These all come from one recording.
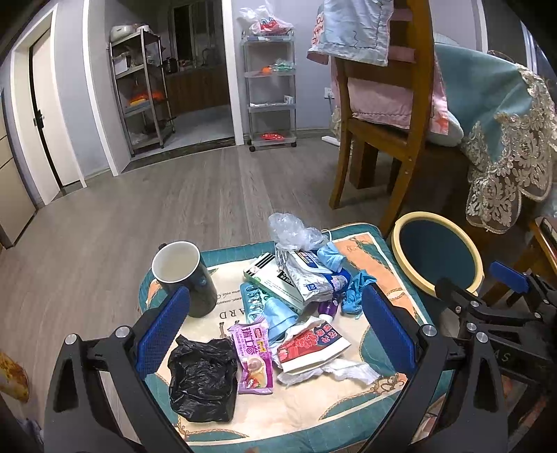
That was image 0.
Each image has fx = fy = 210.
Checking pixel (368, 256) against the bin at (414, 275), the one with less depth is the bin at (414, 275).
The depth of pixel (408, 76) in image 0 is 13.2 inches.
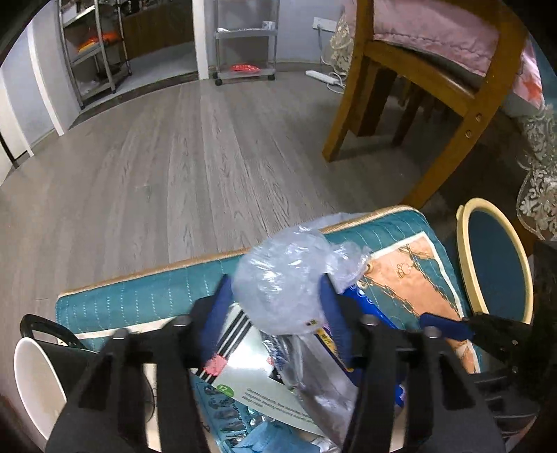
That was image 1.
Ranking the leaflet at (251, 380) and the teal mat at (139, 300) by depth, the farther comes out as the teal mat.
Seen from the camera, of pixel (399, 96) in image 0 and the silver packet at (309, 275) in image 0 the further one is pixel (399, 96) in image 0.
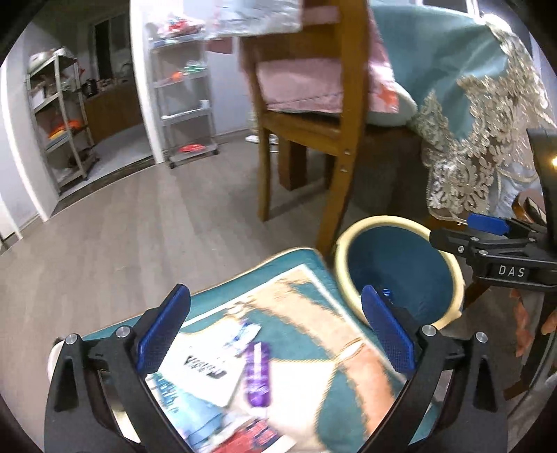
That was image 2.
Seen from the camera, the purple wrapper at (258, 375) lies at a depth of 8.6 inches.
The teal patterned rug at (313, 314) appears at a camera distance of 11.8 inches.
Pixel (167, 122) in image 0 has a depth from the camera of 82.9 inches.
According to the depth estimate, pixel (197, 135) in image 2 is 52.8 inches from the camera.
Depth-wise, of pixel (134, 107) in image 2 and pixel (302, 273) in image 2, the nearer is pixel (302, 273) in image 2.
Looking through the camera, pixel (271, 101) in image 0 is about 55.0 inches away.
